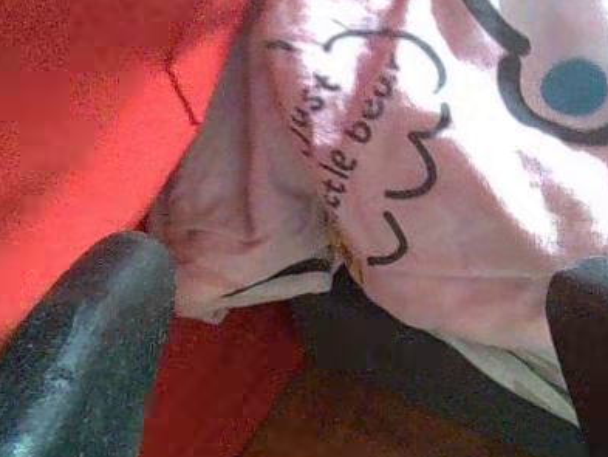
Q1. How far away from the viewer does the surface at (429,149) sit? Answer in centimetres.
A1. 28.7

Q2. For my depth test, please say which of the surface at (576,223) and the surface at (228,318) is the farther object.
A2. surface at (228,318)

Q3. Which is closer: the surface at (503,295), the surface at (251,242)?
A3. surface at (503,295)

